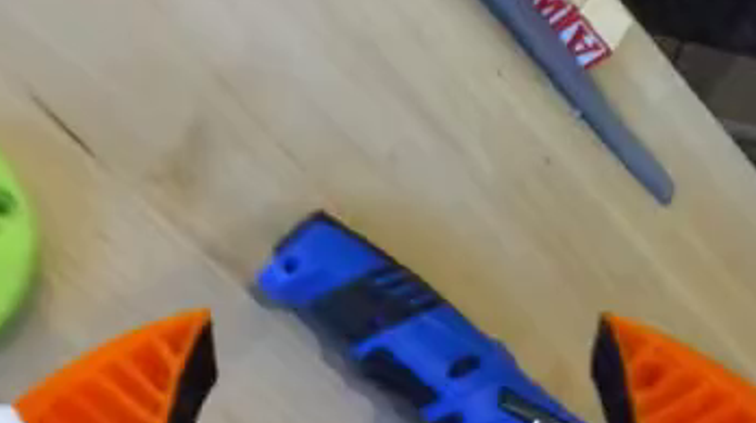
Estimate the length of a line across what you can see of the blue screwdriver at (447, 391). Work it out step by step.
True size ~ 4.5 cm
Endpoints: (424, 421), (490, 338)
Size in the image = sqrt((490 - 424)**2 + (421 - 338)**2) = 106 px
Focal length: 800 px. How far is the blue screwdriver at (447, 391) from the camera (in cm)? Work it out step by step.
Distance from the camera = focal length * true size / size in the image = 800 * 4.5 / 106 = 34.0 cm
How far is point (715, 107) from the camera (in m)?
1.87
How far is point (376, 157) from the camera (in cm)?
37.6
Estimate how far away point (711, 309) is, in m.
0.48
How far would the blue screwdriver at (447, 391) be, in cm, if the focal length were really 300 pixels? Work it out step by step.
Distance from the camera = focal length * true size / size in the image = 300 * 4.5 / 106 = 12.7 cm
